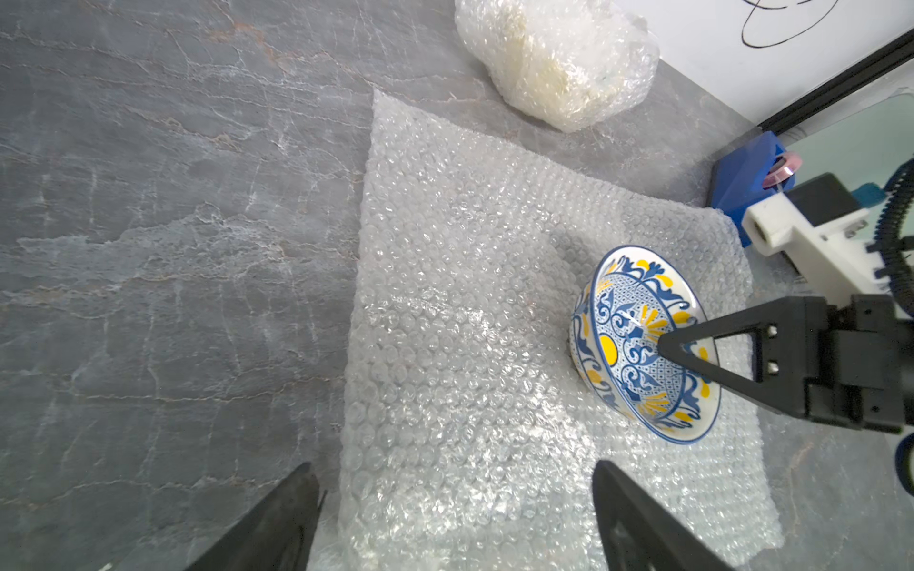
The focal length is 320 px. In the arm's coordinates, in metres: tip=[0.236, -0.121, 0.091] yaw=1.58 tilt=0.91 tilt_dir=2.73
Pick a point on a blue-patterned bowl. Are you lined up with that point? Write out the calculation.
Blue-patterned bowl: at (636, 302)
Where the gripper would land, going straight down: (377, 442)
Gap right in the picture ≈ 0.181 m
Gap up in the picture ≈ 0.086 m
Picture right, in the arm's axes = (cos(yaw), sin(yaw)) = (cos(1.58), sin(1.58)) = (-0.009, 1.000)
Picture up, in the arm's axes = (-sin(yaw), cos(yaw)) = (-1.000, -0.009)
Move = gap right · picture right + gap up · picture up = 0.181 · (-0.009, 1.000) + 0.086 · (-1.000, -0.009) = (-0.088, 0.180) m
Target = tip + move = (0.236, -0.121) + (-0.088, 0.180) = (0.148, 0.059) m
Distance to move = √((-0.088)² + 0.180²) = 0.200 m
Lined up (within 0.02 m)? 0.200 ≥ 0.02, so no
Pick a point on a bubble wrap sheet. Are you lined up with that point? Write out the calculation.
Bubble wrap sheet: at (477, 429)
Where the gripper would land, going straight down: (377, 442)
Gap right in the picture ≈ 0.059 m
Gap up in the picture ≈ 0.004 m
Picture right, in the arm's axes = (cos(yaw), sin(yaw)) = (cos(1.58), sin(1.58)) = (-0.009, 1.000)
Picture up, in the arm's axes = (-sin(yaw), cos(yaw)) = (-1.000, -0.009)
Move = gap right · picture right + gap up · picture up = 0.059 · (-0.009, 1.000) + 0.004 · (-1.000, -0.009) = (-0.005, 0.059) m
Target = tip + move = (0.236, -0.121) + (-0.005, 0.059) = (0.231, -0.062) m
Distance to move = √((-0.005)² + 0.059²) = 0.059 m
Lined up (within 0.02 m)? 0.059 ≥ 0.02, so no
